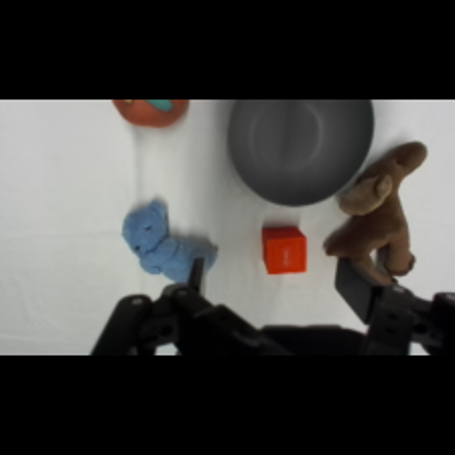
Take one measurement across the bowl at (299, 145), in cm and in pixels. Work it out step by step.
Actual span: about 17.1 cm
Edge pixels: (230, 153), (366, 153)
Apparent span = 366 - 230 = 136 px
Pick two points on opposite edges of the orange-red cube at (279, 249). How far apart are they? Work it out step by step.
Actual span: about 6.2 cm
Edge pixels: (263, 249), (305, 249)
Apparent span = 305 - 263 = 42 px
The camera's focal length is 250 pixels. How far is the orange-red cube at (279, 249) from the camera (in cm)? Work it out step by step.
Depth = focal length * actual span / apparent span = 250 * 6.2 / 42 = 36.9 cm
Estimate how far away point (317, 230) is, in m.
0.399
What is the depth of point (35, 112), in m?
0.353
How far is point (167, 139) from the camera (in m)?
0.361
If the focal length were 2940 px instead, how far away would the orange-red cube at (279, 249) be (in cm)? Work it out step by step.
Depth = focal length * actual span / apparent span = 2940 * 6.2 / 42 = 434.0 cm
